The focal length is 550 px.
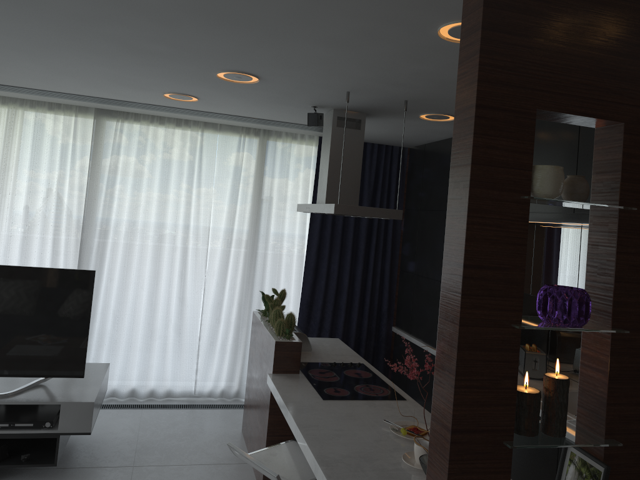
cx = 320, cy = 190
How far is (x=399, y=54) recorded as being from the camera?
256 cm

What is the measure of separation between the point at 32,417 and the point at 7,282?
2.79 feet

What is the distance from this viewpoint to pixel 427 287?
192 inches

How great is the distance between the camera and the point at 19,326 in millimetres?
3522

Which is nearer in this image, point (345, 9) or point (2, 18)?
point (345, 9)

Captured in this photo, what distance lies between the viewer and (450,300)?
1406 mm

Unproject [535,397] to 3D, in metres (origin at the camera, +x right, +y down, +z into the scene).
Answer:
(0.56, 0.54, 1.43)

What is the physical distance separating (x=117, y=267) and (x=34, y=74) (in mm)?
1943

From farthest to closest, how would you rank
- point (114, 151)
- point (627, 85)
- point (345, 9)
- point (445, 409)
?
point (114, 151)
point (345, 9)
point (627, 85)
point (445, 409)

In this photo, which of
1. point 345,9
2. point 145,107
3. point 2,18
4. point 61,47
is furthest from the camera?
point 145,107

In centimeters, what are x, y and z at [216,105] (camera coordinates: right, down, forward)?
(-79, -65, 421)

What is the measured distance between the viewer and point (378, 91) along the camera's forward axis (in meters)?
3.31

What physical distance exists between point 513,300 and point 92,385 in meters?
3.27

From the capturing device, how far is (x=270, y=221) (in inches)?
210

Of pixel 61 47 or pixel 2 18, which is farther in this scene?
pixel 61 47

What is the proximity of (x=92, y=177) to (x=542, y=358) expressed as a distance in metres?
3.94

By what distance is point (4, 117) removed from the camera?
4.79m

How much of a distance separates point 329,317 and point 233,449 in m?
2.90

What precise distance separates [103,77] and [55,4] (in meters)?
1.34

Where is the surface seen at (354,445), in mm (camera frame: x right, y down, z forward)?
(156, 1149, 2485)

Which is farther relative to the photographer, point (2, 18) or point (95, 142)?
point (95, 142)

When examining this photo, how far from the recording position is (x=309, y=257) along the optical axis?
532cm

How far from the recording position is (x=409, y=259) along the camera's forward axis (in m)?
5.31
